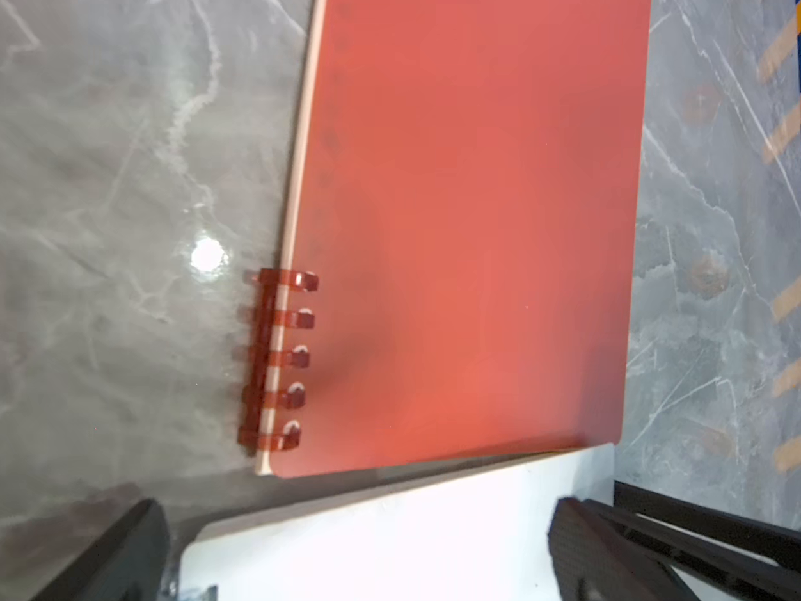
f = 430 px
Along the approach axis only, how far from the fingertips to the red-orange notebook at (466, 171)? about 3.8in
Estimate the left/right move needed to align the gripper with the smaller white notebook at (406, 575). 0.6in to the right
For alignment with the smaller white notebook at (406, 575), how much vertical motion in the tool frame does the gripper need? 2.2in down
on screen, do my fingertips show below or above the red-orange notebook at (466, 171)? below
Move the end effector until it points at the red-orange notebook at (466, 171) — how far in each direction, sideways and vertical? 1.5in to the right, 2.0in up
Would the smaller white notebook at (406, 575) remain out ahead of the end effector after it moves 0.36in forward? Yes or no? yes
